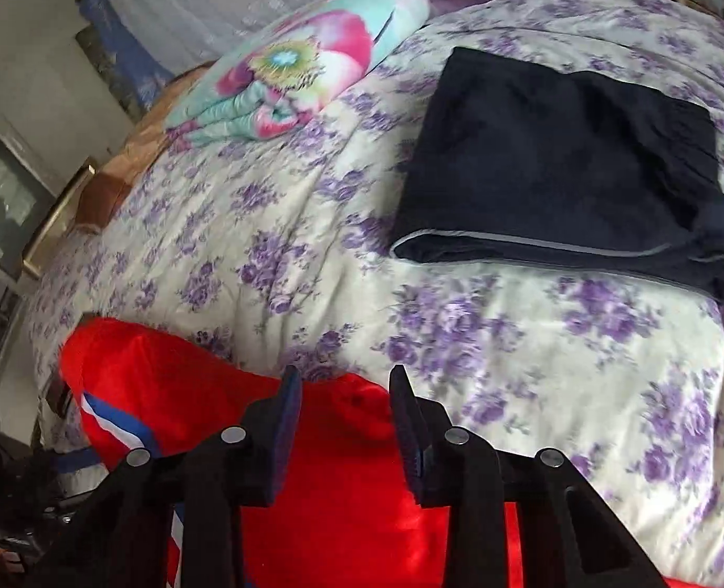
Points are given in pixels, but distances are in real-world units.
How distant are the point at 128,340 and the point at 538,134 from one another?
0.330m

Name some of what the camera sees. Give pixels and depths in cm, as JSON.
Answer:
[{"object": "folded flowery blanket", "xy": [291, 72], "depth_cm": 30.1}, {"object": "folded dark garment", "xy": [564, 172], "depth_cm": 16.1}, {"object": "red pants", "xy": [344, 487], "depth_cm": 12.4}]

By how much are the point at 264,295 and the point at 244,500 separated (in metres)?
0.196

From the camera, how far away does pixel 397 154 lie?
0.278m

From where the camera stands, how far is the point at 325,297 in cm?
22.0

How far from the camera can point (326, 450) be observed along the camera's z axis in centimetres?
13.4

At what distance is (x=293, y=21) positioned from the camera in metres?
0.385

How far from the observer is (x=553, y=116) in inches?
6.79

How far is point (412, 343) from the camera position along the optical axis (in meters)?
0.183

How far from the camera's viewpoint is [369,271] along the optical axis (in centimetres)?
21.8

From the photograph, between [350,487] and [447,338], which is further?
[447,338]

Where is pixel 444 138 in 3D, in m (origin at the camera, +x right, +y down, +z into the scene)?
(0.060, -0.110, 0.206)

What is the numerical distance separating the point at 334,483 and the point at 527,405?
0.098m

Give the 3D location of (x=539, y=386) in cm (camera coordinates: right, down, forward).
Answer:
(8.8, 4.5, 13.8)

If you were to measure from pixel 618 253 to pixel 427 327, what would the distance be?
4.68 inches

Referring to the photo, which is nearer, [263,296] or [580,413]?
[580,413]

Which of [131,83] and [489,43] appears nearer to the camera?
[489,43]

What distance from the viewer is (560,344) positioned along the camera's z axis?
5.65 inches
